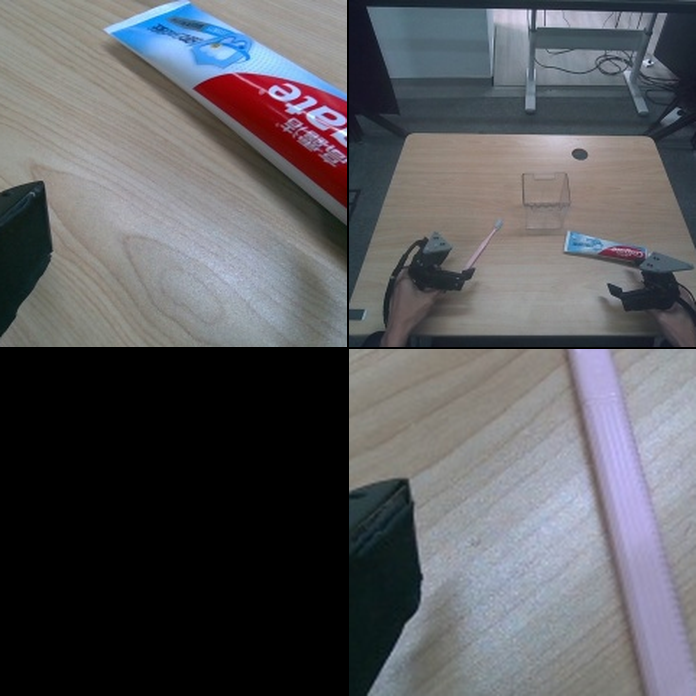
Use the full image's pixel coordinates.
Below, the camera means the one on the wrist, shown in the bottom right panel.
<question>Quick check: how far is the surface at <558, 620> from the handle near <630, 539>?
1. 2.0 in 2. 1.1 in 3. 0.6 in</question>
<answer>2</answer>
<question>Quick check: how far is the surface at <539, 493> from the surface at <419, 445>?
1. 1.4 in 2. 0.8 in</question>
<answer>1</answer>
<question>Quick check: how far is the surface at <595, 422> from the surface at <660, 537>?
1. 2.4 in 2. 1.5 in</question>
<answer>2</answer>
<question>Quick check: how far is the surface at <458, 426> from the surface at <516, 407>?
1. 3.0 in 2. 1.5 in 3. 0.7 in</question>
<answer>3</answer>
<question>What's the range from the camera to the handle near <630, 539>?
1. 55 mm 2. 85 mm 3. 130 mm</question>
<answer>3</answer>
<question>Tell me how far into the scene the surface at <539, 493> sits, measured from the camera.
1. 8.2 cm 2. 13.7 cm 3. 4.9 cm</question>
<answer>2</answer>
